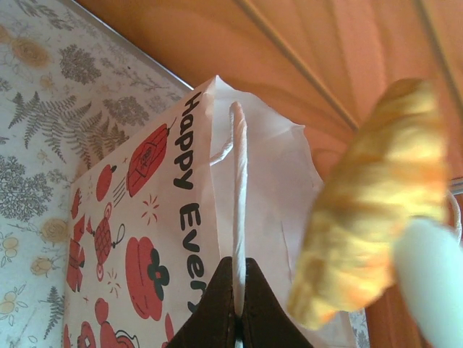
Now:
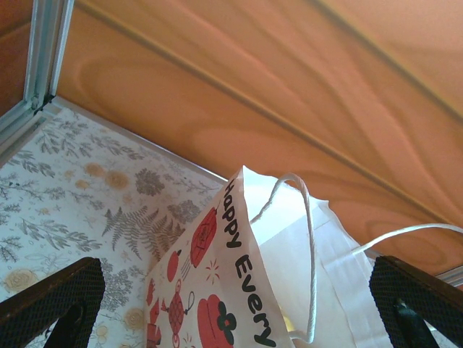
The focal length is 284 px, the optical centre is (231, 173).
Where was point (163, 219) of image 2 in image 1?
[97, 116]
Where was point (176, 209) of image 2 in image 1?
[115, 106]
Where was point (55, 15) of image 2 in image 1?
out of view
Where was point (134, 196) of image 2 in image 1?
[58, 80]
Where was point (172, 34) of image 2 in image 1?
out of view
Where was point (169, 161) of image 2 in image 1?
[109, 41]
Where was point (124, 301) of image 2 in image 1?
[42, 211]
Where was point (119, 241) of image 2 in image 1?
[35, 137]
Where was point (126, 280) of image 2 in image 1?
[44, 186]
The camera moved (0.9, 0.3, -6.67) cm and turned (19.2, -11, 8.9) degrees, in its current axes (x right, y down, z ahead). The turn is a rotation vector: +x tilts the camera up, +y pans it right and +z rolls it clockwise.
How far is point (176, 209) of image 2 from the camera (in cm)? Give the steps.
Same point in image 1: (115, 106)
Lens distortion: small
Corrected for the turn = (115, 106) rotated by (-19.2, 11, -8.9) degrees = (175, 217)
Shift in y = 217 - 209 = 8 px, too small to triangulate
Depth by eye ≈ 52.6 cm
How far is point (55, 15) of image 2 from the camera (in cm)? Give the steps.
Same point in image 1: out of view, so can't triangulate
Depth by eye ≈ 45.1 cm
